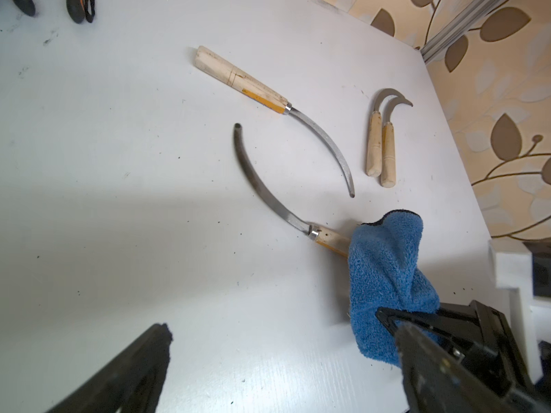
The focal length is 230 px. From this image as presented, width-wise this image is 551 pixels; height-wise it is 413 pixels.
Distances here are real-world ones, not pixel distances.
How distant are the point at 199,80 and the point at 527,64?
747 mm

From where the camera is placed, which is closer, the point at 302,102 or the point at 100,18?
the point at 100,18

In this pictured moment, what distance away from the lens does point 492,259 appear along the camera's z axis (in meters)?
0.188

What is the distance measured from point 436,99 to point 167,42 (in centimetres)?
66.5

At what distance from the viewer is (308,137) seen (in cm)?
35.2

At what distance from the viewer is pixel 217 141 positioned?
282 mm

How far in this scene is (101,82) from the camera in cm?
24.4

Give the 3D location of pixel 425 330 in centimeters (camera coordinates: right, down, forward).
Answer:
(14.6, 11.3, 21.9)

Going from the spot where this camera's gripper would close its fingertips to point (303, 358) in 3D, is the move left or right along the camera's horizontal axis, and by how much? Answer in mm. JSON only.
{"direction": "right", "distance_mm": 27}

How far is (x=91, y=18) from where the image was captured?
255mm

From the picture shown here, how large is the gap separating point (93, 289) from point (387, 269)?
26.6 cm

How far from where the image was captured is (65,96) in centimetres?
22.6

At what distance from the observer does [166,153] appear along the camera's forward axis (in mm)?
251

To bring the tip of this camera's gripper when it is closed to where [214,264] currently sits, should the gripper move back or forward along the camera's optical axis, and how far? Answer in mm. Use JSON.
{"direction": "forward", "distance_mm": 144}

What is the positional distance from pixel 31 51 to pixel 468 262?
701 millimetres

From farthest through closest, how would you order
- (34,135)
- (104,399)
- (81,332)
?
(34,135) → (81,332) → (104,399)

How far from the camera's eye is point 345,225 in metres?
0.333

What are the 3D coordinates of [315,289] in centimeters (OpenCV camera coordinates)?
(5.0, 9.5, 28.1)

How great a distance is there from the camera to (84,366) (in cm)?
18.0

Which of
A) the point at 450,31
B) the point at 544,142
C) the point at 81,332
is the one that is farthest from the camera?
the point at 450,31

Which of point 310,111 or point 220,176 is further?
point 310,111

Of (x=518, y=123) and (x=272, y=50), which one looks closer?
(x=272, y=50)

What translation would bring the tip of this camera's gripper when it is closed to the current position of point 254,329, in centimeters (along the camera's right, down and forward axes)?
(-2.5, 6.8, 14.3)

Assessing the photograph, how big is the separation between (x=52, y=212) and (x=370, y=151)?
1.337 feet

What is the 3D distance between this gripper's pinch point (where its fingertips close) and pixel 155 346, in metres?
0.049

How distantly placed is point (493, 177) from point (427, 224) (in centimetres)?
33.3

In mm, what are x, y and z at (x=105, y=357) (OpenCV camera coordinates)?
(-132, 111, 186)
